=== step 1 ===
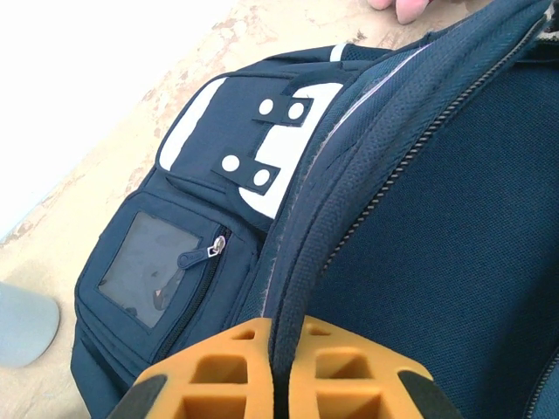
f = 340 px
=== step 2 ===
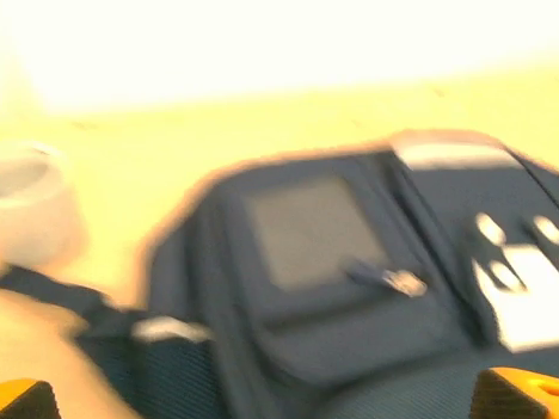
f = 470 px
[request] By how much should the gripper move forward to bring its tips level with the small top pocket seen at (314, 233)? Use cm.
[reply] The small top pocket seen at (314, 233): 22.0 centimeters.
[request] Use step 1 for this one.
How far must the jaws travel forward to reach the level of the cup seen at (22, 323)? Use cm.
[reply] 17.9 centimeters ahead.
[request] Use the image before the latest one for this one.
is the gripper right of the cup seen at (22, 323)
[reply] yes
